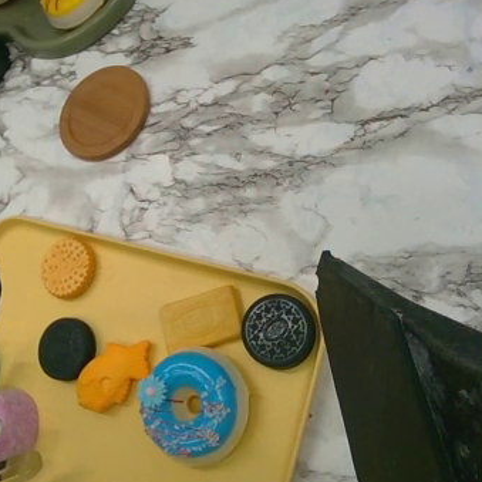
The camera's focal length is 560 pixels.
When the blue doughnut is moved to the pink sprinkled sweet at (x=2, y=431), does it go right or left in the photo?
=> left
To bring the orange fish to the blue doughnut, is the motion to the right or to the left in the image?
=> right
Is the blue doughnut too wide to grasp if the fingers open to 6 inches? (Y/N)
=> N
